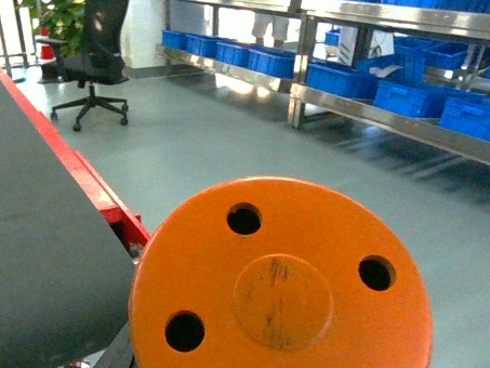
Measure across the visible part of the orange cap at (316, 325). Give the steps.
Physical size ≈ 4.5 cm
Opposite edges: (131, 325), (431, 325)
Size in pixels = 431 - 131 = 300 px
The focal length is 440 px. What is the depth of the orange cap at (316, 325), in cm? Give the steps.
Distance from the camera = focal length · physical size / size in pixels = 440 · 4.5 / 300 = 6.6 cm
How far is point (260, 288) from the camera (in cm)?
6.5
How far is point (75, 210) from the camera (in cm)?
58.5
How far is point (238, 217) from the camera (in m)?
0.071
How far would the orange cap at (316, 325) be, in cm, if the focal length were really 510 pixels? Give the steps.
Distance from the camera = focal length · physical size / size in pixels = 510 · 4.5 / 300 = 7.7 cm
